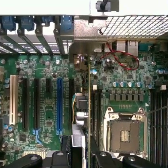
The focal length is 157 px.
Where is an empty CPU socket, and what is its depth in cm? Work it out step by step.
Pixel: (123, 134)
Endpoints: (103, 130), (147, 131)
Size in the image = √((147 − 103)² + (131 − 130)²) = 44 px
Real size ≈ 7.8 cm
Distance = focal length × real size ÷ size in the image = 157 × 7.8 ÷ 44 = 27.8 cm
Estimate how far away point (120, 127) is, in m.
0.28
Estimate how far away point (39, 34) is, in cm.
17.4
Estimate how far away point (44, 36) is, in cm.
18.0
